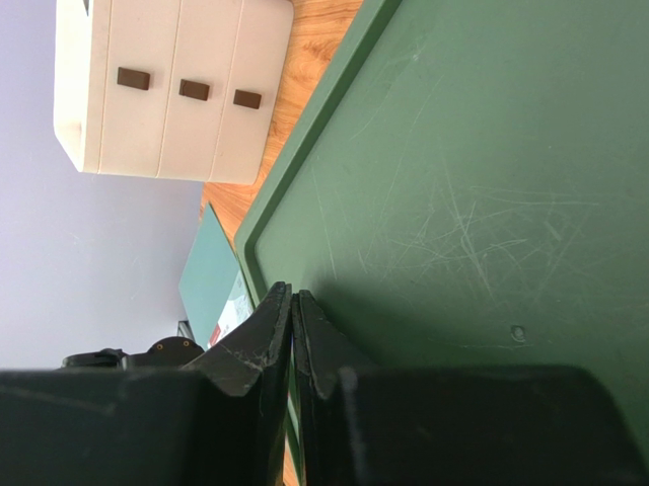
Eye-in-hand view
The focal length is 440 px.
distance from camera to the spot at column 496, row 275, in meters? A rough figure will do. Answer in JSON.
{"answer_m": 0.13}
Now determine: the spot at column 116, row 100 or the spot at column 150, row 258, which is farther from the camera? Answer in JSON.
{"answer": "spot at column 150, row 258"}
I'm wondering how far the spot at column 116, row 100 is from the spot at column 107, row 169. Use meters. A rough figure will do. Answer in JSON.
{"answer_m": 0.11}
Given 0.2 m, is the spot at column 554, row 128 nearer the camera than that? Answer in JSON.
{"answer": true}
